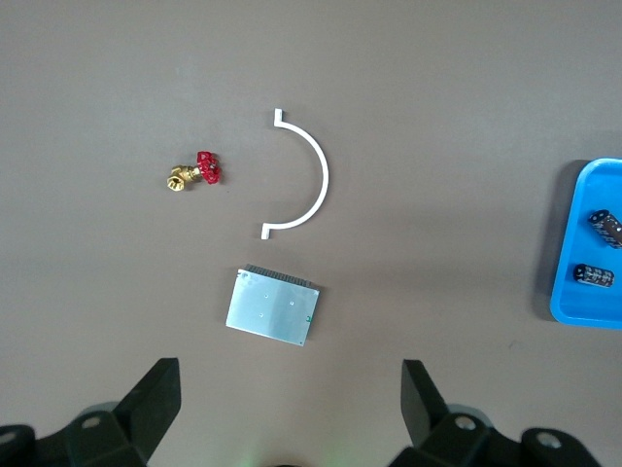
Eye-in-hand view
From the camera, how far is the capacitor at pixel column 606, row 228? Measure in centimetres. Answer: Approximately 56.8 centimetres.
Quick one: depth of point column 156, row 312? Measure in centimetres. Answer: Maybe 63.8 centimetres.
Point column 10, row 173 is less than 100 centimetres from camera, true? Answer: Yes
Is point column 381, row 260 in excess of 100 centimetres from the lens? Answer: No
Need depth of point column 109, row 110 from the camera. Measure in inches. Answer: The camera is 22.8 inches from point column 109, row 110.
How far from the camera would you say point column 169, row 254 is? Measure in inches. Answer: It's about 24.4 inches away.
